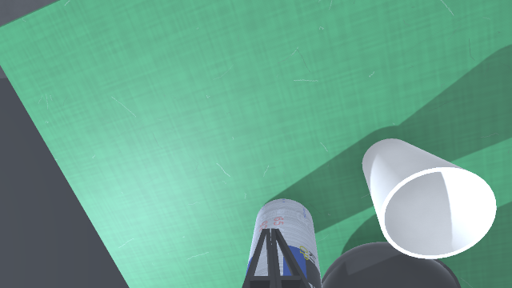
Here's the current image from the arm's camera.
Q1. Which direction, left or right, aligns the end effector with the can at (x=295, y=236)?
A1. right

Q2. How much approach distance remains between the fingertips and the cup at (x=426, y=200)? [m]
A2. about 0.088m

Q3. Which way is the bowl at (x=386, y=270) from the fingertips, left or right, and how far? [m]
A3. right: 0.152m

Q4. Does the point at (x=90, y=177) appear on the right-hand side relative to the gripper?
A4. no

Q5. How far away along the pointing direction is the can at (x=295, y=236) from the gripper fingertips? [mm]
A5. about 73mm

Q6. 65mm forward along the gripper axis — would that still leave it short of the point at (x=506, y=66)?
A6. yes

